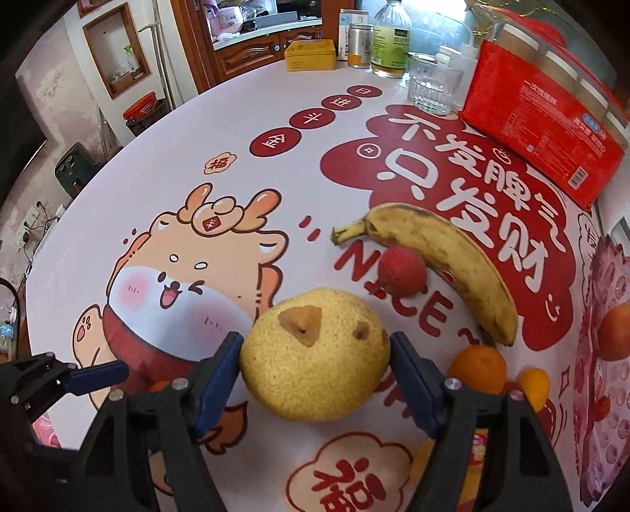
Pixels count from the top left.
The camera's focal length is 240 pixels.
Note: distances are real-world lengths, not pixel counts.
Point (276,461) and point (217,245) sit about 17.0 cm from each other.
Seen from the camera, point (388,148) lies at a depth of 23.4 cm.
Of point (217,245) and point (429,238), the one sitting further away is point (217,245).
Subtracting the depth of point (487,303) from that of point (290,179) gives 8.7 cm.
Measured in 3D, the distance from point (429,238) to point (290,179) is 13.8 cm.
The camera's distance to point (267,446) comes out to 12.3 cm.
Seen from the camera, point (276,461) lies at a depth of 11.8 cm.
